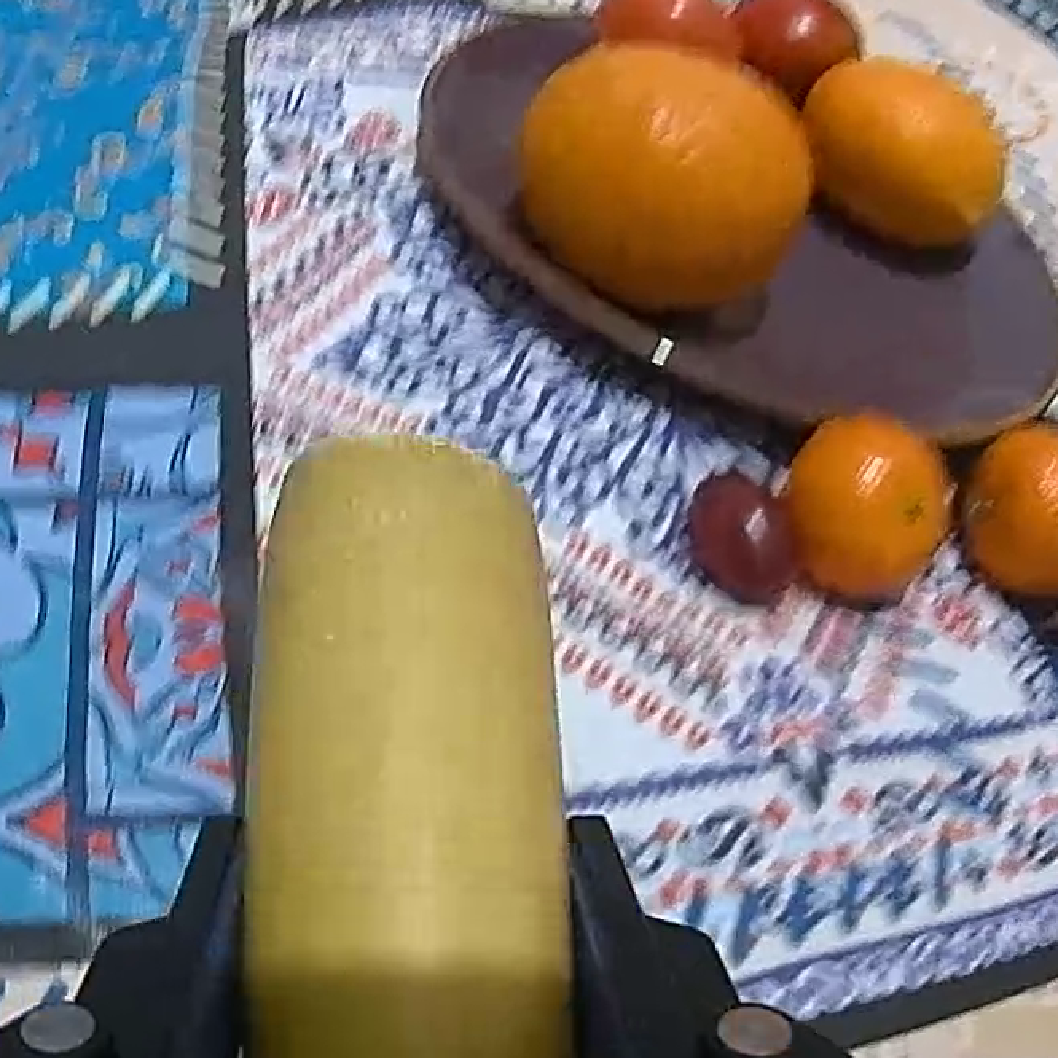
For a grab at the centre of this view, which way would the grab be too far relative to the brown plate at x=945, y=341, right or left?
left
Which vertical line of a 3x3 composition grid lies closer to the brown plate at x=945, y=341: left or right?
right
